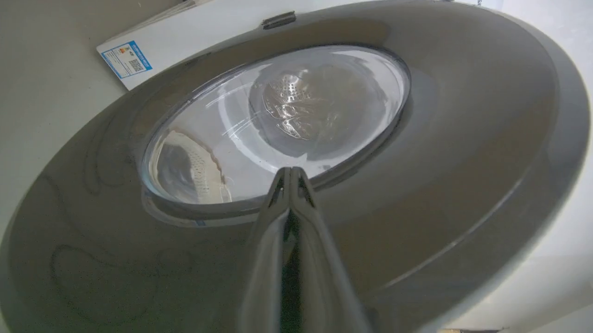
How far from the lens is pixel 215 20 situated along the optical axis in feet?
1.45

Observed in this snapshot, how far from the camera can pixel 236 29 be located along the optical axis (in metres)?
0.45

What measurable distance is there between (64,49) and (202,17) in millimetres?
309

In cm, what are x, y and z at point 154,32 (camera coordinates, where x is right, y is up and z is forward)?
(-30.9, 28.3, 47.9)

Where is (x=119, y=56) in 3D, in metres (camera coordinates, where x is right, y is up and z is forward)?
(-0.427, 0.255, 0.529)

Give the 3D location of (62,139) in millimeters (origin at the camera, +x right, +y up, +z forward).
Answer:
(-482, 46, 443)

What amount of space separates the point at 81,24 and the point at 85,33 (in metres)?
0.02

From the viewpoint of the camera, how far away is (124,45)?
0.51 meters

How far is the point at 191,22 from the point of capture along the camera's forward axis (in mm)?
452

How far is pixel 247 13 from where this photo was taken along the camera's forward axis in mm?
422

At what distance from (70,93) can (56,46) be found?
0.320 ft

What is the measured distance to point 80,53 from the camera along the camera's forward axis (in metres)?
0.48

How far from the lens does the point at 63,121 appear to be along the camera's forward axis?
44.5cm

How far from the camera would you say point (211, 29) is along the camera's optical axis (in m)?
0.45

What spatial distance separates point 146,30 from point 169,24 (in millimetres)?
67

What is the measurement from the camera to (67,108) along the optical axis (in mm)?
452

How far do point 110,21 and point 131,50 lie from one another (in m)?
0.13
